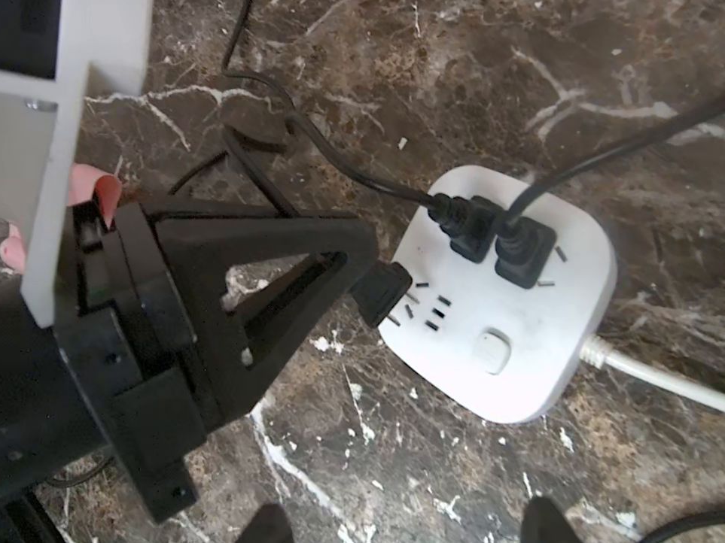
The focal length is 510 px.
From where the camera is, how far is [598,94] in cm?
24.5

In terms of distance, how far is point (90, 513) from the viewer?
0.40 meters

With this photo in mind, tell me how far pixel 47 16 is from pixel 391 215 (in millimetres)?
198

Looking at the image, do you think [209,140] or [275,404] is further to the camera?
[209,140]

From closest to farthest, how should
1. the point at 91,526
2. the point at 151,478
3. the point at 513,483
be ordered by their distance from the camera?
the point at 151,478
the point at 513,483
the point at 91,526

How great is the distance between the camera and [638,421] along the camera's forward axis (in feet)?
0.70

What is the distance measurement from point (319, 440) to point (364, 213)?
0.13 metres

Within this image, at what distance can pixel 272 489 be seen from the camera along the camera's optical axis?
0.31 m

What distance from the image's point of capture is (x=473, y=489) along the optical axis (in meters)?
0.25

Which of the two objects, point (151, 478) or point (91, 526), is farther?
point (91, 526)

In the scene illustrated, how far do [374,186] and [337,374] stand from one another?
0.11 metres

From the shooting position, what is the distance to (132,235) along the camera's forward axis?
161 millimetres

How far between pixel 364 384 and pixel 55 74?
205 mm

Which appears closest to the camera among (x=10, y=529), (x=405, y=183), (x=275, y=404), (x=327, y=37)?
(x=405, y=183)

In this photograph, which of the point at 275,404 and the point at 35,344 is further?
the point at 275,404

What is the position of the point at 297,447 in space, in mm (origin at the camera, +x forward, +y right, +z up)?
(308, -37, -96)

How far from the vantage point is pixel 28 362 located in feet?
0.48

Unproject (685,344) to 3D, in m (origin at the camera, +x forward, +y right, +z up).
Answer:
(0.208, 0.139, -0.029)

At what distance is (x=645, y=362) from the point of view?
8.47 inches

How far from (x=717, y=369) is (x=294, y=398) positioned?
222 mm

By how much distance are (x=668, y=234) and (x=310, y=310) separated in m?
0.16

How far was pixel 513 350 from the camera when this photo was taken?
0.713 ft

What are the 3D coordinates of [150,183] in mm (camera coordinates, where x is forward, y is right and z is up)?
(434, -175, 70)
